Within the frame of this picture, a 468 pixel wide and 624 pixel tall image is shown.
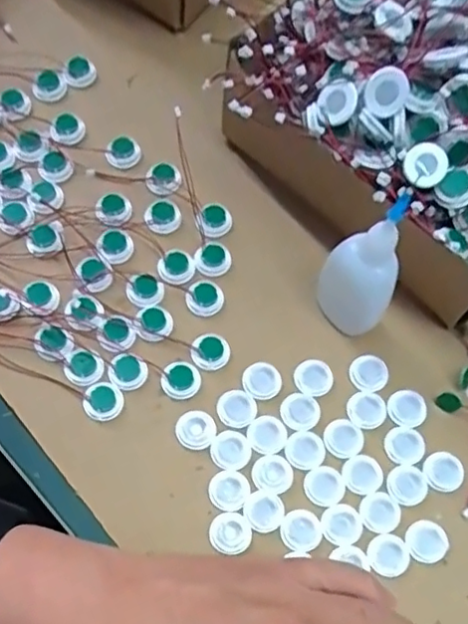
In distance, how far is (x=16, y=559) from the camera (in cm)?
26.9

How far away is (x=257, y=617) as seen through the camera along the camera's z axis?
0.845 feet

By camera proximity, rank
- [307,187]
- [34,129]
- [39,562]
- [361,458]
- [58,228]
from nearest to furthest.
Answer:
[39,562] → [361,458] → [58,228] → [34,129] → [307,187]

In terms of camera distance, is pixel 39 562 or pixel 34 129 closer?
pixel 39 562

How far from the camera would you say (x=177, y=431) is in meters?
0.347

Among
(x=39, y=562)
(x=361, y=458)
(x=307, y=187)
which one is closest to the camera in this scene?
(x=39, y=562)

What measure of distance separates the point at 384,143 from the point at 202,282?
4.95 inches

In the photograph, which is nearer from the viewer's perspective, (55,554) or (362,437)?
(55,554)

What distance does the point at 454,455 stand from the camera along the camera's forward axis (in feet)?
1.162

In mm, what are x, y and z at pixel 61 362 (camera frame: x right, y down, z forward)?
(-102, 32, 358)

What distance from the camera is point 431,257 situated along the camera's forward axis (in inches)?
14.21

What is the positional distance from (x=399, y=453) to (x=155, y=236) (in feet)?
0.661

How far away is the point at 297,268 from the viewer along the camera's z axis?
15.82 inches

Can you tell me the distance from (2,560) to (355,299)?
0.771ft

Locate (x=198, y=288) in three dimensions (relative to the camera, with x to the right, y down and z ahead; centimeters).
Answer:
(-2.3, -1.1, 38.9)

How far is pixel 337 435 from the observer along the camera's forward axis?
35.6 cm

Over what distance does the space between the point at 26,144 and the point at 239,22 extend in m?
0.153

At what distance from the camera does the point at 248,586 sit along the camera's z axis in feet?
0.896

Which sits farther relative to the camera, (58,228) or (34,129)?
(34,129)

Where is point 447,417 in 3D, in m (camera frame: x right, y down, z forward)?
(0.126, 0.065, 0.369)

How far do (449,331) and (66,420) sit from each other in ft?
0.791

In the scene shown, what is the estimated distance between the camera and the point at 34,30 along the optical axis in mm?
477

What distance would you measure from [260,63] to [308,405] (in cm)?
19.4
